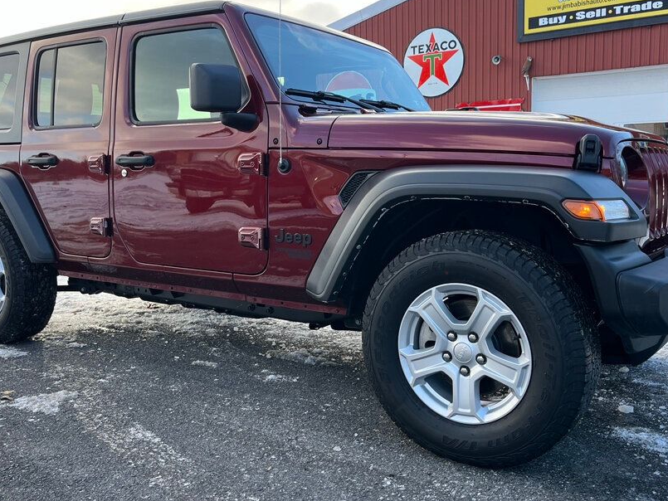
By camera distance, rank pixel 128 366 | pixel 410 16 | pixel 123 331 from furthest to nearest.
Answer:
pixel 410 16
pixel 123 331
pixel 128 366

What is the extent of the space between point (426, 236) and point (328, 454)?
104 cm

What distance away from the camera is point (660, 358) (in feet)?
12.4

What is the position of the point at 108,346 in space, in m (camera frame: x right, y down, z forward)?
(-1.47, 0.62, 4.15)

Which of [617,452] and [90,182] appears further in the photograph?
[90,182]

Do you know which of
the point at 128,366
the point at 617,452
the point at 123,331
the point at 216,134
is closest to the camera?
the point at 617,452

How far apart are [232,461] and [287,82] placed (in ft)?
5.65

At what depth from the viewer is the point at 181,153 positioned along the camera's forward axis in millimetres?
3139

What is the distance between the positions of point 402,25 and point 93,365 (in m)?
13.6

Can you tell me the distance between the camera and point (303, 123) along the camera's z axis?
2813 mm

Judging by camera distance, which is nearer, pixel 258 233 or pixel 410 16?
pixel 258 233

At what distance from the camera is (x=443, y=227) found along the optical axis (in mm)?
2859

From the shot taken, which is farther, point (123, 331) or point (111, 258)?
point (123, 331)

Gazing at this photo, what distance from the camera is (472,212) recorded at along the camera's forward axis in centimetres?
275

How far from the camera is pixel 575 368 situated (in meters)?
2.20

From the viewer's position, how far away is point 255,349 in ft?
13.2

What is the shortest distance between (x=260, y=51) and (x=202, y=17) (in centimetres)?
42

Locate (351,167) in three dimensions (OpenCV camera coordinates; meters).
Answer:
(0.07, -0.35, 2.67)

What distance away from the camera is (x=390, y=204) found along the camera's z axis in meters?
2.51

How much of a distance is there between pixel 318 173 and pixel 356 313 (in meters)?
0.69

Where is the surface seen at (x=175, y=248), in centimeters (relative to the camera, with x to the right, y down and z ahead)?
(-81, -1, 323)

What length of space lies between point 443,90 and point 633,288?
544 inches

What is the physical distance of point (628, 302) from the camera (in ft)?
7.06
